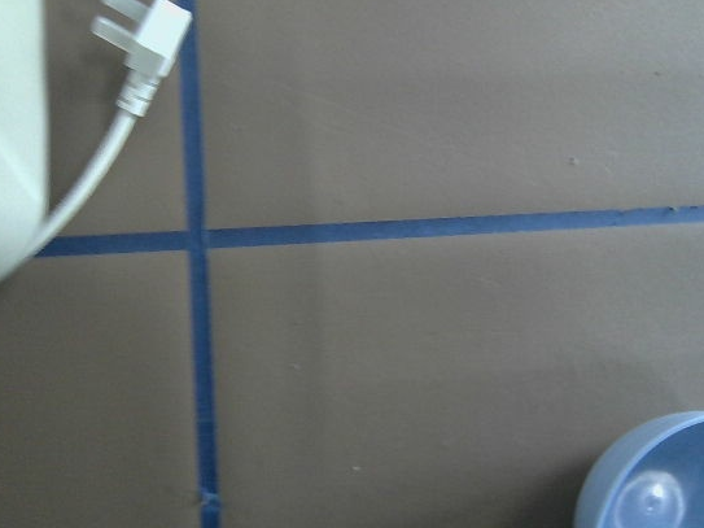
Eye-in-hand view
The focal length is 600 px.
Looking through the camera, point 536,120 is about 34.0 cm away.
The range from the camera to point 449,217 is 33.2 cm.
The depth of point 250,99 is 31.9 cm.
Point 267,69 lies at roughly 32.1 cm from the camera.
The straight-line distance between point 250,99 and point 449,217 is 12.3 cm.
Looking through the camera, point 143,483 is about 30.8 cm away.
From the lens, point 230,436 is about 31.4 cm away.
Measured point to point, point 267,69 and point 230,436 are 19.4 cm apart.
